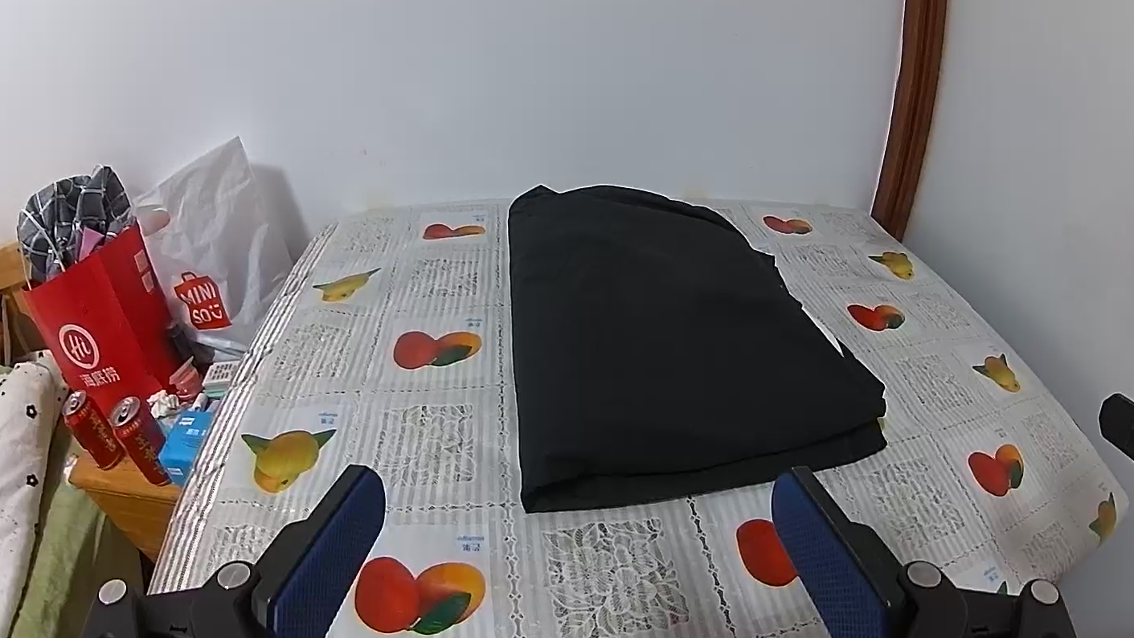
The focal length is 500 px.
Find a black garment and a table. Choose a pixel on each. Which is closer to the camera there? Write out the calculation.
Black garment: pixel (667, 353), depth ≈ 36.4 cm
Table: pixel (603, 586), depth ≈ 27.2 cm
Depths: 27.2 < 36.4
Answer: table
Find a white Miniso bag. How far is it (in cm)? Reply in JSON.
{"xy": [201, 257], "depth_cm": 55.3}
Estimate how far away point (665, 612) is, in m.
0.257
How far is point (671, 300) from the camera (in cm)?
40.1
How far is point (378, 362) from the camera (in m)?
0.433
